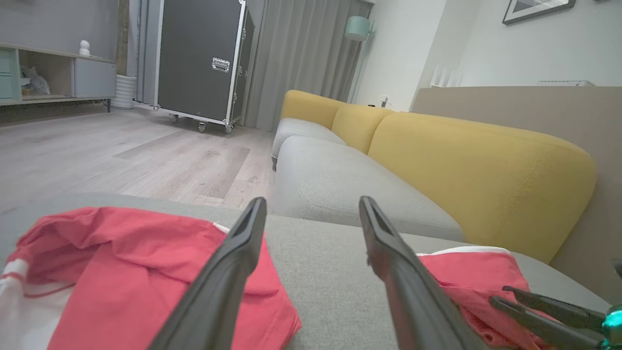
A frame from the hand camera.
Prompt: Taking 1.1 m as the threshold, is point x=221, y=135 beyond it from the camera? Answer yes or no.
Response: Yes

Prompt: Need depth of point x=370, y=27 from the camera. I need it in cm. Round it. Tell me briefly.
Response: In camera coordinates, point x=370, y=27 has a depth of 286 cm.

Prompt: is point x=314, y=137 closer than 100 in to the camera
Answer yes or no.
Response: Yes

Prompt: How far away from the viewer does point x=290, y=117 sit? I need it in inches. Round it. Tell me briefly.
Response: Along the camera's viewing axis, point x=290, y=117 is 108 in out.

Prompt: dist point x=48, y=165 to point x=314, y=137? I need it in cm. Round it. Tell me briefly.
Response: The distance separating point x=48, y=165 and point x=314, y=137 is roughly 147 cm.

